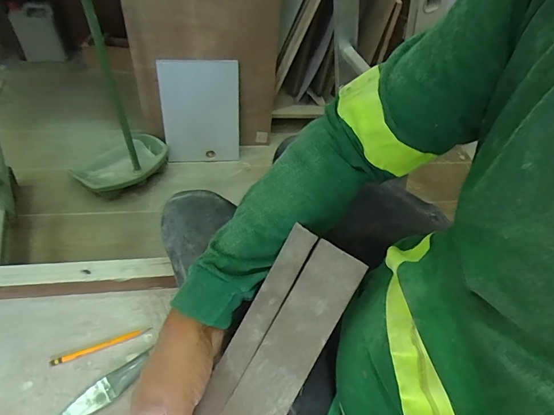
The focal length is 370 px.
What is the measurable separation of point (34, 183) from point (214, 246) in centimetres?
112.7

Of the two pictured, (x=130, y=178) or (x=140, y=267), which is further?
(x=130, y=178)

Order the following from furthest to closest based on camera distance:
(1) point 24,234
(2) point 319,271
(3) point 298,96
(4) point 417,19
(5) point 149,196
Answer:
(3) point 298,96, (5) point 149,196, (1) point 24,234, (4) point 417,19, (2) point 319,271

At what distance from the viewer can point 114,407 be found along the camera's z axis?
19.66 inches

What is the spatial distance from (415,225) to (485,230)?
0.326m

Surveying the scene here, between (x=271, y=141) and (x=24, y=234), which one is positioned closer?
(x=24, y=234)

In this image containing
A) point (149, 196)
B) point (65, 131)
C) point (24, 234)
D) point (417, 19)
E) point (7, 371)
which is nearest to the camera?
point (7, 371)

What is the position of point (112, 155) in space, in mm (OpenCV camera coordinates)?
(-596, -187, 1333)

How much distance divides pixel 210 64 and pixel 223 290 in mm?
965

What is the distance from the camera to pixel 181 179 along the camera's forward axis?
4.214 feet

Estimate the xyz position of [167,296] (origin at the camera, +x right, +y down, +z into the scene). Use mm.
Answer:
(-183, 149, 615)

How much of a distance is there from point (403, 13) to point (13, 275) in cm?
139.2

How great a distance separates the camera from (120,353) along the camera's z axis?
54.9 cm

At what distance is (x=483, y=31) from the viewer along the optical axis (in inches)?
10.28

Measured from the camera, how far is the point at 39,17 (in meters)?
1.387

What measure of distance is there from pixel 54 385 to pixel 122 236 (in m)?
0.631

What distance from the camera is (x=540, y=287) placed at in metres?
0.196

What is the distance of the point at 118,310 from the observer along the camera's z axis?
0.590 meters

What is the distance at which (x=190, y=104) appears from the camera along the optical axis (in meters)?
1.336

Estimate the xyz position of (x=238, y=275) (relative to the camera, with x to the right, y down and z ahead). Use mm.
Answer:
(-39, 68, 372)

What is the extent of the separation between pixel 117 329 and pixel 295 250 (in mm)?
357

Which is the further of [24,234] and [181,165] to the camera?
[181,165]

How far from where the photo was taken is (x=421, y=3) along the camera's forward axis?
642 millimetres
